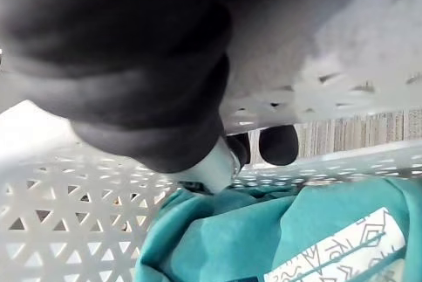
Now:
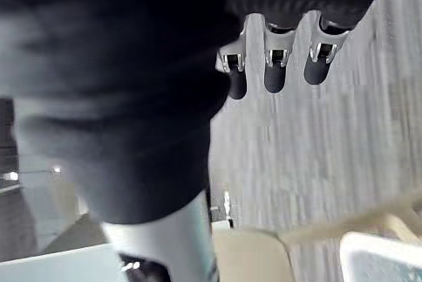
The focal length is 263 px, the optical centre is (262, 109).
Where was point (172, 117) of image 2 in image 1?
on the gripper
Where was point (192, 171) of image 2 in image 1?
on the gripper
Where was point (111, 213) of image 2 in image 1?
on the gripper
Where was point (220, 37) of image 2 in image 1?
on the gripper
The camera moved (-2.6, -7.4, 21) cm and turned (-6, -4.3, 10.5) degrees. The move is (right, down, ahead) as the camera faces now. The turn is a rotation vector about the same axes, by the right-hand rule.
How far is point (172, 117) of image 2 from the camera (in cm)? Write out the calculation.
Match in image 1: it moves with the camera, so can't triangulate
Estimated depth ≈ 5.7 cm
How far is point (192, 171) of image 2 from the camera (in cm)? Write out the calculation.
Match in image 1: it moves with the camera, so can't triangulate
Estimated depth ≈ 6.7 cm
